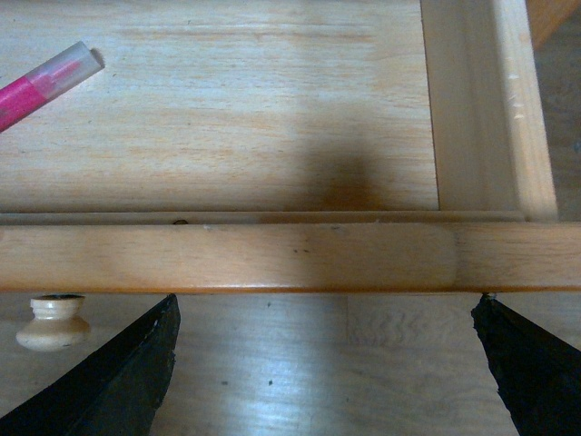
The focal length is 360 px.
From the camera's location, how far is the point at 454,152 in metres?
0.163

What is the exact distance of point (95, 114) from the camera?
0.664 feet

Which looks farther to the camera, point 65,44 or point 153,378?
point 65,44

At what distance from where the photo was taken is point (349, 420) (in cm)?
42.8

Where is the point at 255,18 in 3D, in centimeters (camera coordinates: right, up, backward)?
(-2.1, 12.1, -21.3)

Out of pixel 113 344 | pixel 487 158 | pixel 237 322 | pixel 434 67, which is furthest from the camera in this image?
pixel 237 322

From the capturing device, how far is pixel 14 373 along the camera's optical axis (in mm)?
461

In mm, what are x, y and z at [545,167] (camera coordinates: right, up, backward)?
(78, 17, -110)

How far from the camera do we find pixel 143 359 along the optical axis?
0.259 feet

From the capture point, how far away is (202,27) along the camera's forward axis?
0.213m

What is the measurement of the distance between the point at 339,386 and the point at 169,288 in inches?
15.85

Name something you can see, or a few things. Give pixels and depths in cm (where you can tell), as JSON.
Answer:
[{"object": "round knob", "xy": [52, 320]}, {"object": "pink marker", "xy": [41, 82], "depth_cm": 20.2}]

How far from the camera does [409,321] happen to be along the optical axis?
0.450m

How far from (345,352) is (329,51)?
0.355m

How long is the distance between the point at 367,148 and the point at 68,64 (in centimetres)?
17.6

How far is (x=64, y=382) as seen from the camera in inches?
2.64

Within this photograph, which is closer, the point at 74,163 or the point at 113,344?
the point at 113,344

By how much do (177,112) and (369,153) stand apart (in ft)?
0.355
